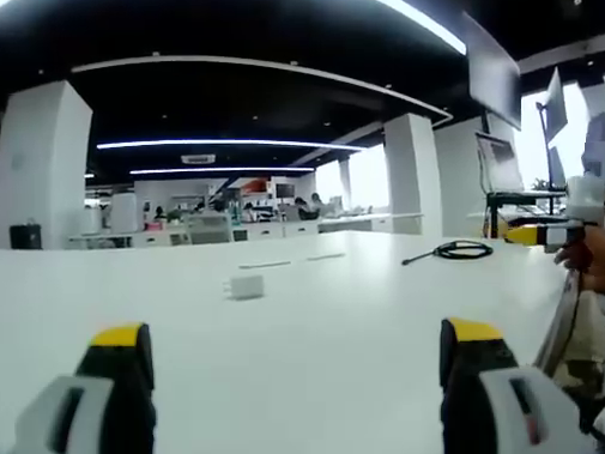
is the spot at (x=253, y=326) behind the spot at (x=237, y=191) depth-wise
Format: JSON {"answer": false}
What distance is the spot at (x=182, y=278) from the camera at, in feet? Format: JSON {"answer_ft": 1.6}
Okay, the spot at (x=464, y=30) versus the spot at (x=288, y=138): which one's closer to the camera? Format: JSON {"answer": "spot at (x=464, y=30)"}
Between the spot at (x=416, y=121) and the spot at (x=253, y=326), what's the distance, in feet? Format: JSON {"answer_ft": 16.3}
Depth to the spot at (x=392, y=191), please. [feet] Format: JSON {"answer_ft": 15.8}
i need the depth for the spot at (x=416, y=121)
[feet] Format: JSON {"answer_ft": 13.7}
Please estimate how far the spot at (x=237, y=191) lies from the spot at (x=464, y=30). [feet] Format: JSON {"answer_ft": 18.5}
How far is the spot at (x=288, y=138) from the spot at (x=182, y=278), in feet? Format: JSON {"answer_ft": 17.5}
